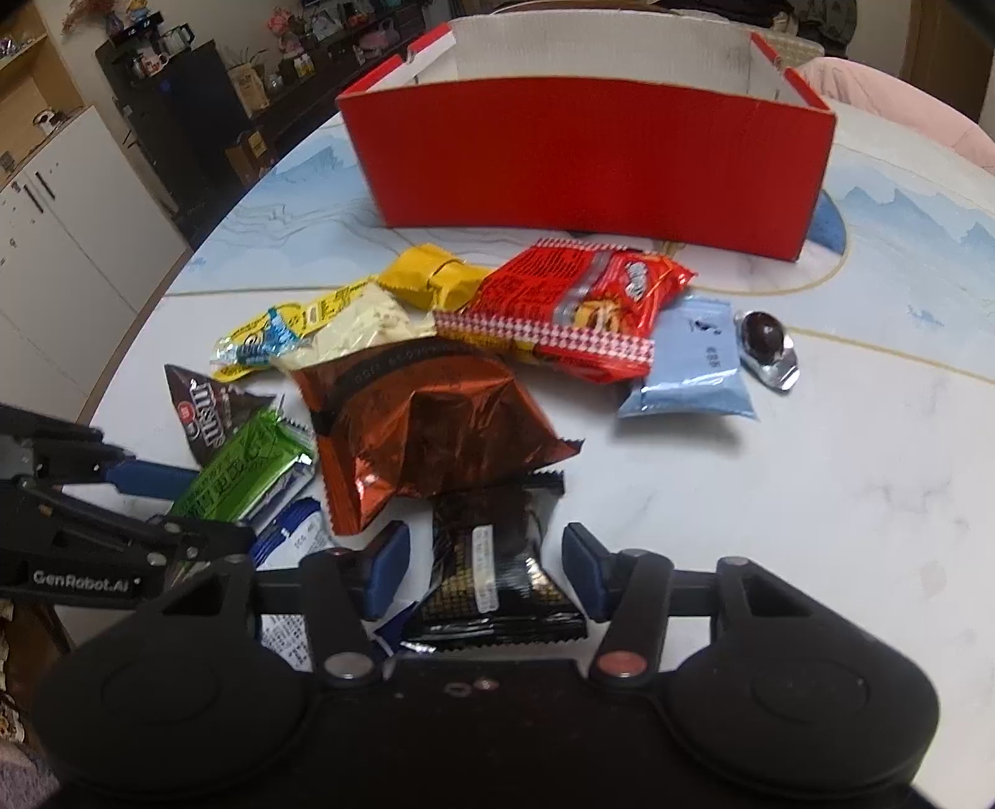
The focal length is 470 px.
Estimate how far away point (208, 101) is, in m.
1.526
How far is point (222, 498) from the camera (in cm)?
19.2
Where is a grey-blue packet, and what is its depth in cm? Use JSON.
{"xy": [696, 374], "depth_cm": 18.0}
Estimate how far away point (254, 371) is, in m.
0.258
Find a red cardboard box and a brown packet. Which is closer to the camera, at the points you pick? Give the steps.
Red cardboard box: pixel (651, 124), depth ~ 18.7 cm
Brown packet: pixel (426, 417), depth ~ 15.4 cm
Comparison: 15.4 < 18.7
Answer: brown packet
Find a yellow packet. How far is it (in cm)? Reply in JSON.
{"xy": [426, 276], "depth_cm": 24.1}
